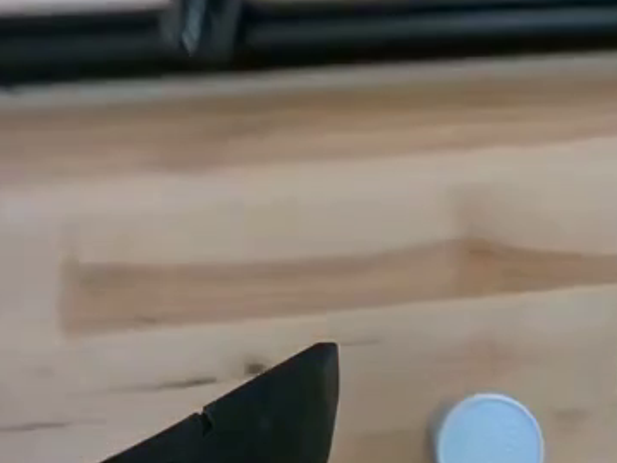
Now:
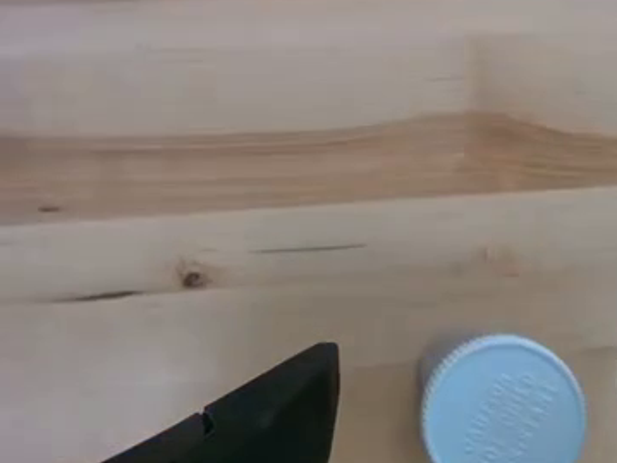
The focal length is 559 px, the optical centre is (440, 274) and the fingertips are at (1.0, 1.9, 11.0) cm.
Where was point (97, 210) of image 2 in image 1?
[183, 320]
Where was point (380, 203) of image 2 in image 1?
[394, 308]
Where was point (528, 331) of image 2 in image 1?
[508, 393]
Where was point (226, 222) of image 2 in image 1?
[280, 326]
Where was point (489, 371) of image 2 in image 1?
[480, 418]
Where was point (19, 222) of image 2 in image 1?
[125, 331]
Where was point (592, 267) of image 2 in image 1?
[554, 349]
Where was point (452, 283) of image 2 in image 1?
[449, 365]
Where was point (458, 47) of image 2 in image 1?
[452, 193]
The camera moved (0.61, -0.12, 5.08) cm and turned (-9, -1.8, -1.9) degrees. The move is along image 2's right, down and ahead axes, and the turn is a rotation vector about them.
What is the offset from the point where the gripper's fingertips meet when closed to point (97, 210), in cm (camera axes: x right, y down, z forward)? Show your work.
Match in image 1: (183, 320)
Lens distortion: small
With the camera's turn undone = (183, 320) rotated by (9, 1.8, 1.9) degrees = (204, 224)
Parallax in x = 204 - 97 = 107 px
Pixels from centre = 204 - 440 = -236 px
Depth = (focal length * move right - pixels from centre * move ahead) / parallax = (559 * 0.61 - (-236) * 5.08) / 107 = (340.99 - (-1198.88)) / 107 = 1539.87 / 107 = 14.4 cm
Right of the camera = (x - centre x) * depth / focal length = (97 - 440) * 14.4 / 559 = -8.8 cm
Down from the camera = (y - centre y) * depth / focal length = (210 - 274) * 14.4 / 559 = -1.6 cm
From the fingertips = (right, down, depth) - fingertips = (-8.8, -1.6, 14.4) - (1.0, 1.9, 11.0) = (-9.8, -3.5, 3.4) cm
Would the fingertips close on that exact spot? no
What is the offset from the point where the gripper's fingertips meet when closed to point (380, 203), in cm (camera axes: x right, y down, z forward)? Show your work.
Match in image 1: (394, 308)
Lens distortion: small
With the camera's turn undone = (394, 308) rotated by (9, 1.8, 1.9) degrees = (412, 219)
Parallax in x = 412 - 380 = 32 px
Pixels from centre = 412 - 440 = -28 px
Depth = (focal length * move right - pixels from centre * move ahead) / parallax = (559 * 0.61 - (-28) * 5.08) / 32 = (340.99 - (-142.24)) / 32 = 483.23 / 32 = 15.1 cm
Right of the camera = (x - centre x) * depth / focal length = (380 - 440) * 15.1 / 559 = -1.6 cm
Down from the camera = (y - centre y) * depth / focal length = (203 - 274) * 15.1 / 559 = -1.9 cm
From the fingertips = (right, down, depth) - fingertips = (-1.6, -1.9, 15.1) - (1.0, 1.9, 11.0) = (-2.6, -3.8, 4.1) cm
Would the fingertips close on that exact spot? no
